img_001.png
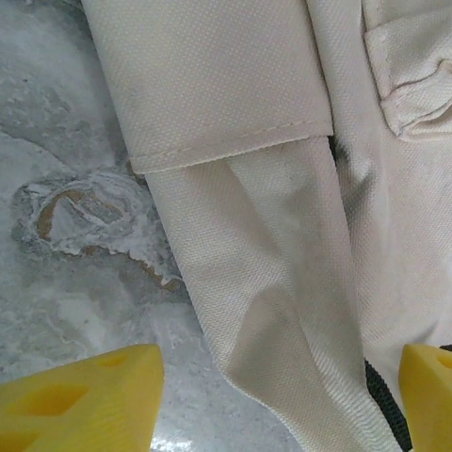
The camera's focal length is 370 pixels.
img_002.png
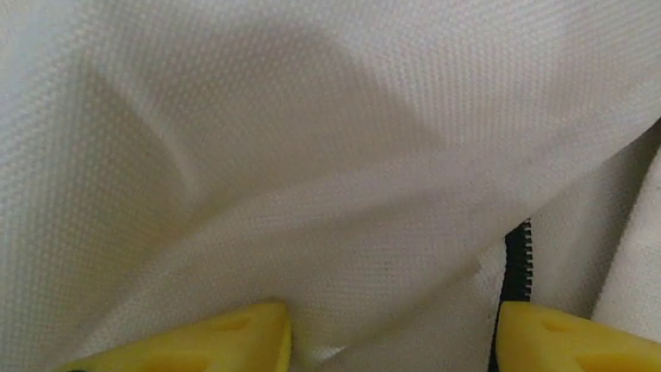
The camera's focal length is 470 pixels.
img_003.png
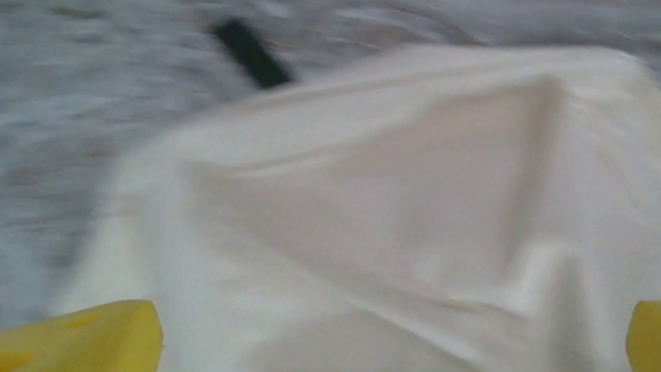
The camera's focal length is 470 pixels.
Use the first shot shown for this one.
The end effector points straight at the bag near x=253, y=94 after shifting 0.3 in left and 2.4 in up.
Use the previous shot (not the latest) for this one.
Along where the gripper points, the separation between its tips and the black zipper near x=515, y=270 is 0.2 in.
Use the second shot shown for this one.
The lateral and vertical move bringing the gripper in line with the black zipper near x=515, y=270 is 1.0 in right and 0.4 in up.
